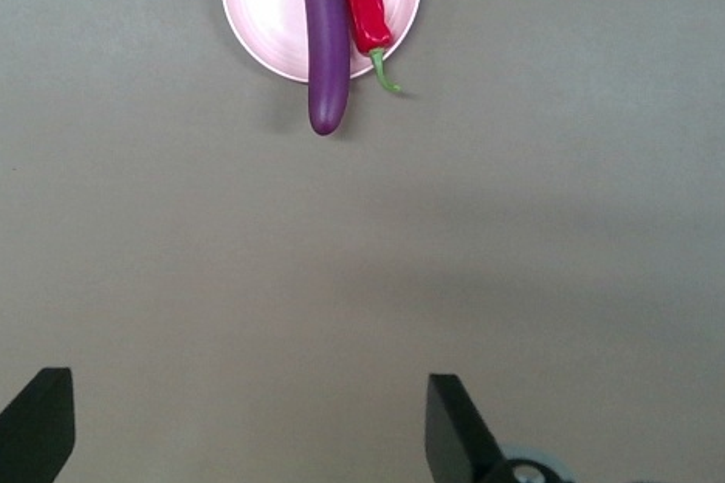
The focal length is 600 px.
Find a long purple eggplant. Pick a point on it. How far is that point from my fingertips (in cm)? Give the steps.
Where the fingertips would meet: pixel (250, 408), depth ≈ 16.4 cm
Long purple eggplant: pixel (326, 11), depth ≈ 56.6 cm
Ahead = object depth - fingertip depth = 56.6 - 16.4 = 40.2 cm
Right of the fingertips ≈ 4.6 cm
Down from the fingertips ≈ -22.3 cm
Total distance = √(ahead² + right² + down²) = √(40.2² + 4.6² + (-22.3)²) = 46.2 cm
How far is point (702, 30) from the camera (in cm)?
61.9
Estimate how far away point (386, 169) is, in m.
0.644
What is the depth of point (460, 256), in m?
0.655
